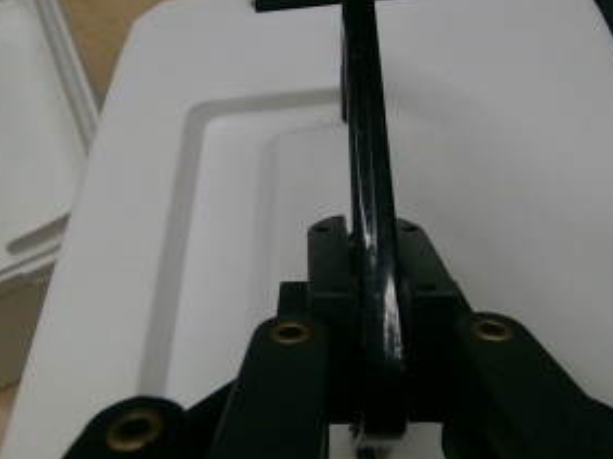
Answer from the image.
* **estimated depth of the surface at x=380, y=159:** 3.5 in
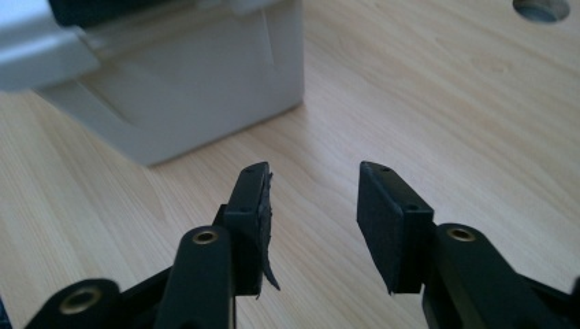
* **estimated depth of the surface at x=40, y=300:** 8.4 in
